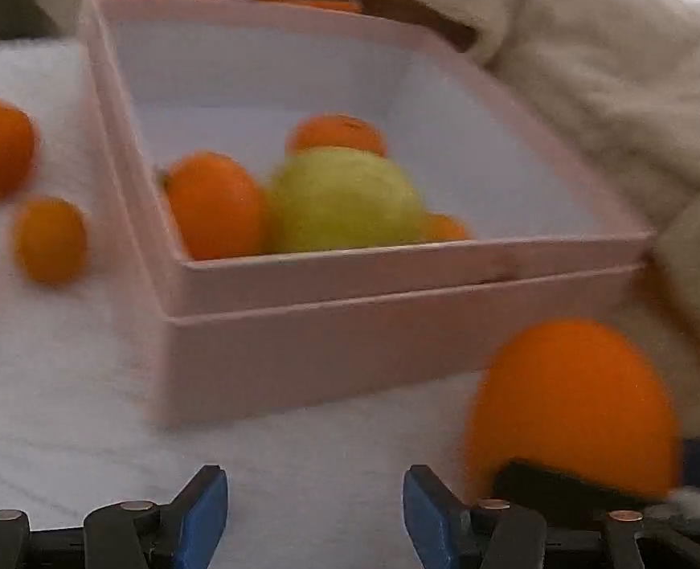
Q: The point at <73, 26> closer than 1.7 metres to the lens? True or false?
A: True
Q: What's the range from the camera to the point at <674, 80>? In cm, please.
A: Roughly 28.0 centimetres
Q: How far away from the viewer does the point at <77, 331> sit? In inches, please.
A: Roughly 7.3 inches
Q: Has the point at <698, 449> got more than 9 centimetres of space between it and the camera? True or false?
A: True
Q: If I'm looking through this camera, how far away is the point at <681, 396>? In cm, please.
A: Roughly 24.8 centimetres
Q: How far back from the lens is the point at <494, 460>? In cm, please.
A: Roughly 16.1 centimetres
